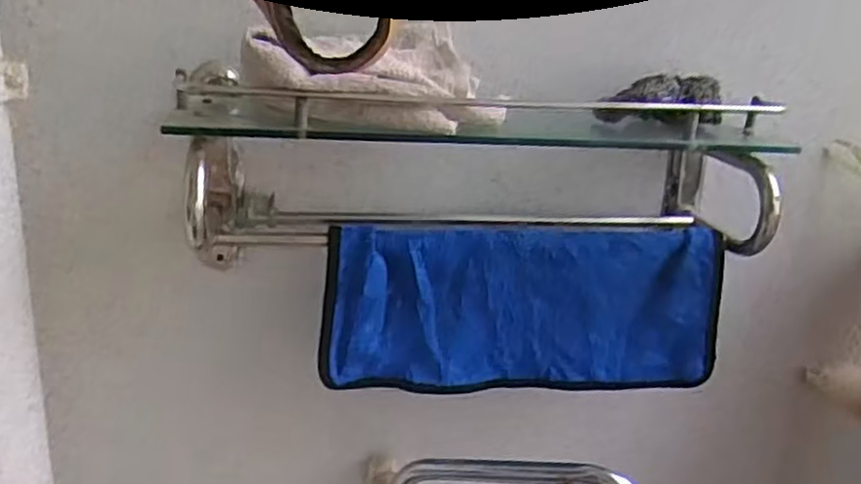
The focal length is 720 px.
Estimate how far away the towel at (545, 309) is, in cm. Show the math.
Opposite edges: (323, 309), (719, 311)
Actual size ~ 34.0 cm
Apparent size = sqrt((719 - 323)**2 + (311 - 309)**2) = 396 px
Depth = focal length * actual size / apparent size = 720 * 34.0 / 396 = 61.8 cm
